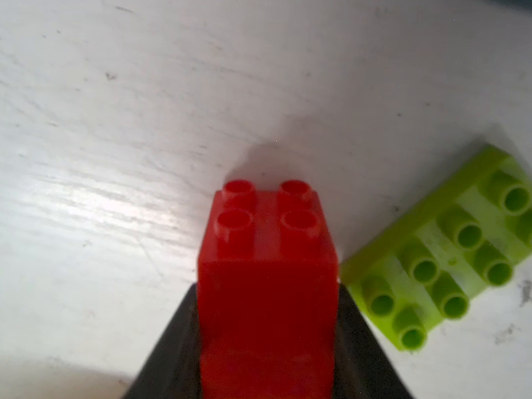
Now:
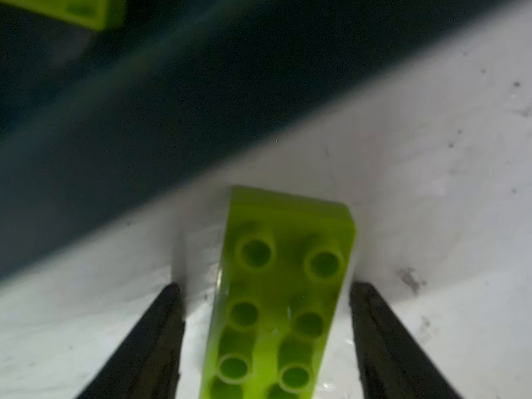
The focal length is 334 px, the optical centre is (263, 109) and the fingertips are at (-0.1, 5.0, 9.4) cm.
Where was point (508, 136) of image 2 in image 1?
out of view
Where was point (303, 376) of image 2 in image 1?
[457, 308]
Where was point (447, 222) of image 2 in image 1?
out of view
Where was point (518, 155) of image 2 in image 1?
out of view
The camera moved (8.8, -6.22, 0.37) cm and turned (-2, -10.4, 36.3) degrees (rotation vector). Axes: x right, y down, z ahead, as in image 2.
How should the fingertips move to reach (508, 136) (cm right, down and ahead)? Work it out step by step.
In image 1: out of view, so can't triangulate
Depth by eye ≈ 8.4 cm
Right of the camera = (x − centre x) × depth / focal length = (508 − 263) × 8.4 / 334 = 6.2 cm
Down from the camera = (y − centre y) × depth / focal length = (136 − 109) × 8.4 / 334 = 0.7 cm
From the fingertips = (right, down, depth) − fingertips = (6.2, 0.7, 8.4) − (-0.1, 5.0, 9.4) = (6.3, -4.3, -1.0) cm
Between the fingers? no
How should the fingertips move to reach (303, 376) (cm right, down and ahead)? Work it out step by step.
In image 1: (457, 308)
Lens distortion: small
Corrected for the turn = (457, 308) rotated by (2, 10.4, -36.3) degrees = (637, 129)
Disparity in x = 637 − 303 = 334 px
Pixels from centre = 637 − 263 = 374 px
Depth = (focal length × move right − pixels from centre × move ahead) / disparity = (334 × 8.8 − 374 × 0.37) / 334 = (2939.2 − 138.38) / 334 = 2800.82 / 334 = 8.4 cm
Right of the camera ≈ 1.0 cm
Down from the camera ≈ 6.3 cm
From the fingertips = (right, down, depth) − fingertips = (1.0, 6.3, 8.4) − (-0.1, 5.0, 9.4) = (1.1, 1.3, -1.0) cm
Between the fingers? yes
